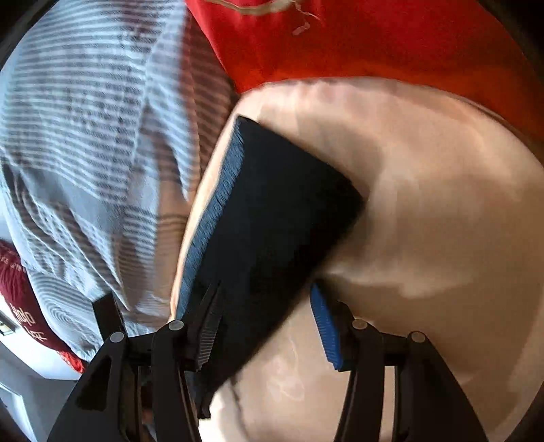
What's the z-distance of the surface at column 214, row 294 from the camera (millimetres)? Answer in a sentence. I'd estimate 101 mm.
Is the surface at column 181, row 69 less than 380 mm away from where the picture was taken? Yes
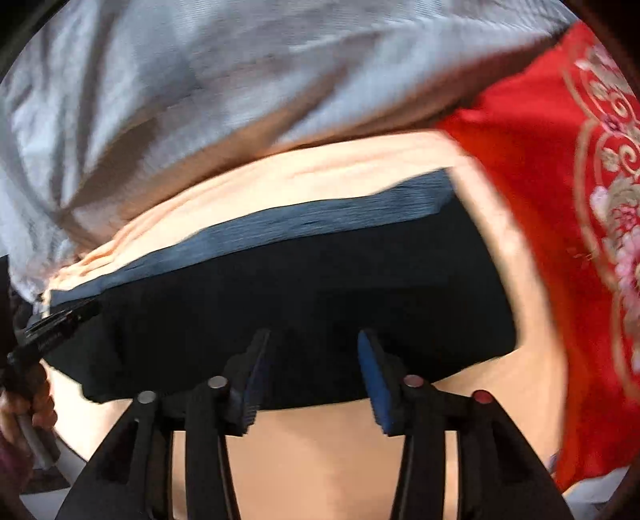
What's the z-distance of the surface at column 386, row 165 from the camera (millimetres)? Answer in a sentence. I'd estimate 205 mm.
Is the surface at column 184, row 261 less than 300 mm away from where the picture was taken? Yes
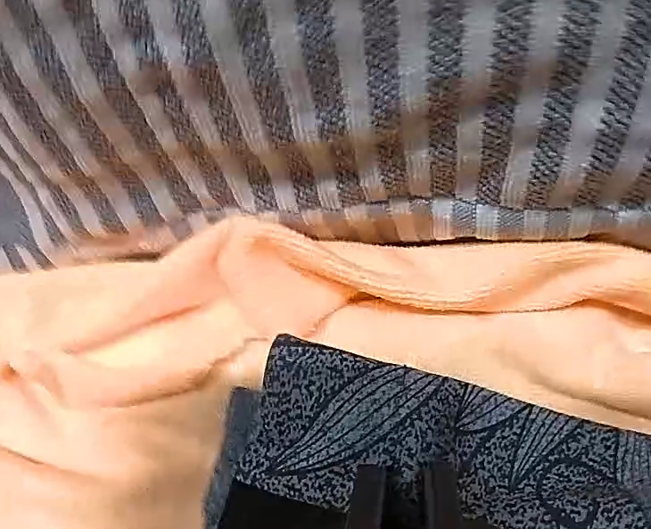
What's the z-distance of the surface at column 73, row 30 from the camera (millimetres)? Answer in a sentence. I'd estimate 115 mm.
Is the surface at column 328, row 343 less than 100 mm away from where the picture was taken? No
